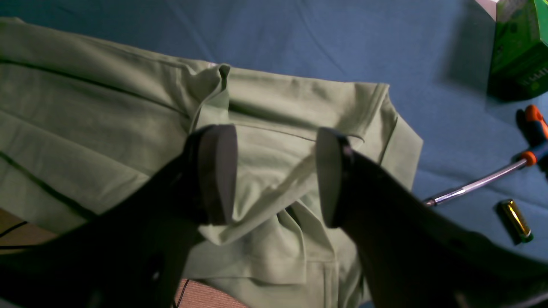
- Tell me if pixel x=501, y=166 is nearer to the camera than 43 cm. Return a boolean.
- True
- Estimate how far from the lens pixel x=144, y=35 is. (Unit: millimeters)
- The estimated depth of pixel x=144, y=35 from the camera is 273 mm.
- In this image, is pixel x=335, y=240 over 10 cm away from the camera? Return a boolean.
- True
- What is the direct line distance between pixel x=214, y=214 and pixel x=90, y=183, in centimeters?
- Pixel x=214, y=214 and pixel x=90, y=183 sit about 19 cm from each other.
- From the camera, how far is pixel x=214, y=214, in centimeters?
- In camera coordinates, pixel x=214, y=214 has a depth of 9 cm.
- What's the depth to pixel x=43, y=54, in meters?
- Looking through the camera, pixel x=43, y=54 is about 0.24 m away.
